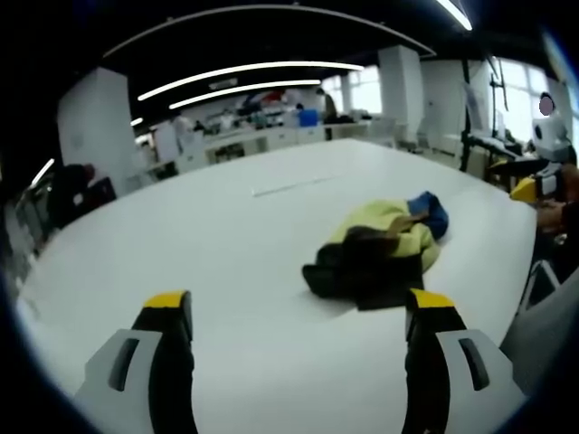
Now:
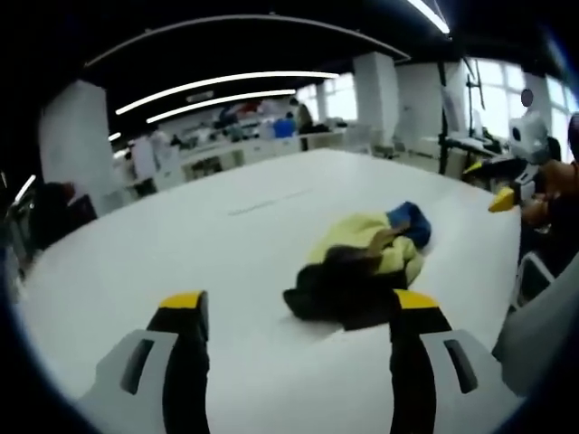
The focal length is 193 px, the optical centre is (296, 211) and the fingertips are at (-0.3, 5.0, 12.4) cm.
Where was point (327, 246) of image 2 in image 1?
[347, 227]
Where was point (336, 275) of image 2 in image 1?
[356, 254]
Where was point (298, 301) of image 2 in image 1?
[317, 277]
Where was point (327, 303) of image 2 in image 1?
[345, 280]
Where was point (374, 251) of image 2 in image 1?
[392, 233]
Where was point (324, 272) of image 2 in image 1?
[344, 251]
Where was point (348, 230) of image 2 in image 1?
[369, 213]
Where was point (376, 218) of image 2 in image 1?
[396, 205]
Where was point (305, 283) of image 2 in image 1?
[325, 260]
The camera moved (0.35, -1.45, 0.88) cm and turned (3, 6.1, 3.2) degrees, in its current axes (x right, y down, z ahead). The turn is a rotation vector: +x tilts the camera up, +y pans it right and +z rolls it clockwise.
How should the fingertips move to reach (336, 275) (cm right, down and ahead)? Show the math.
Match in image 1: (356, 254)
Lens distortion: too large to triangulate
Estimated depth: about 19.6 cm
Right of the camera: about 4.4 cm
Down from the camera: about 6.8 cm
Offset = (right, down, depth) - fingertips = (4.4, 6.8, 19.6) - (-0.3, 5.0, 12.4) = (4.7, 1.8, 7.2) cm
Would the fingertips close on that exact spot? no
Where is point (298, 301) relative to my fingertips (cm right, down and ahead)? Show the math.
Match in image 1: (317, 277)
Lens distortion: too large to triangulate
Estimated depth: about 19.6 cm
Right of the camera: about 0.3 cm
Down from the camera: about 9.9 cm
Offset = (right, down, depth) - fingertips = (0.3, 9.9, 19.6) - (-0.3, 5.0, 12.4) = (0.6, 4.9, 7.2) cm
Would the fingertips close on that exact spot? no
